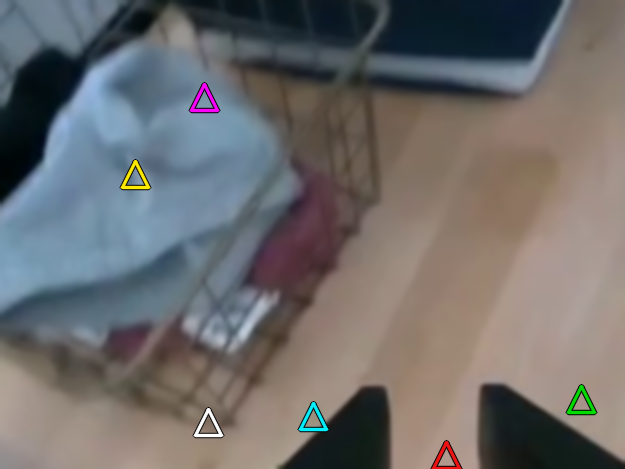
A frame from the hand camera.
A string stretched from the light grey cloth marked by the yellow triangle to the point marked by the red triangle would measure 20cm.
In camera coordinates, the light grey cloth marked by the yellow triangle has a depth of 34cm.
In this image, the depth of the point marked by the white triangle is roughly 36cm.
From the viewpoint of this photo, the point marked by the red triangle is 31cm away.
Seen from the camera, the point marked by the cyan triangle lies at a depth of 34cm.
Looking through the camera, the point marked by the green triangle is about 31cm away.
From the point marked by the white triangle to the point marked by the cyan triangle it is 6cm.
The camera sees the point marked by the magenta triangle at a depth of 37cm.
